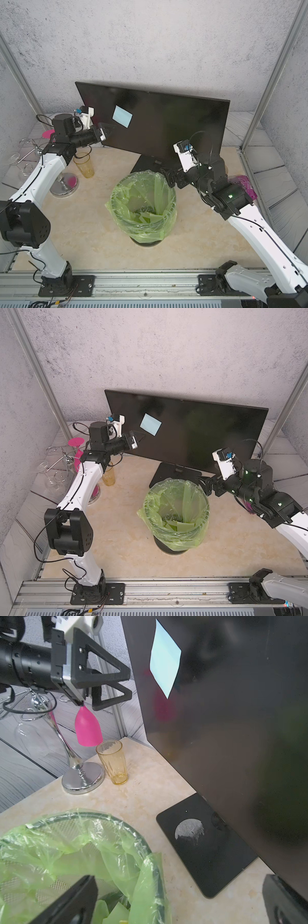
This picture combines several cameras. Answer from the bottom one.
In this image, the depth of the point at (63, 681) is roughly 25.8cm.
The point at (236, 688) has a depth from the camera of 18.1cm.
The estimated distance from the point at (197, 661) to the point at (86, 716) is 45.2cm.
Seen from the camera, the point at (288, 862) lies at a depth of 20.1cm.
